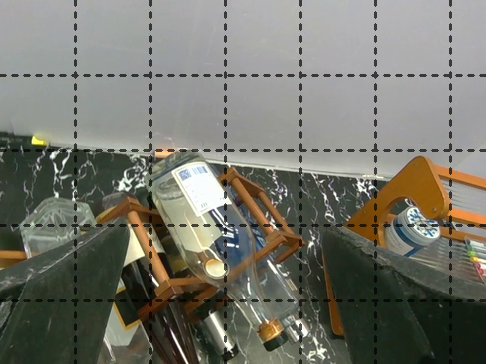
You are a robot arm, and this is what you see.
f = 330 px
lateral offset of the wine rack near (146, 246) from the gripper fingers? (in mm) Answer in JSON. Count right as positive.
{"right_mm": -90}
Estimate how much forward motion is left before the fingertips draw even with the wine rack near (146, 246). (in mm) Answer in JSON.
{"estimate_mm": 101}
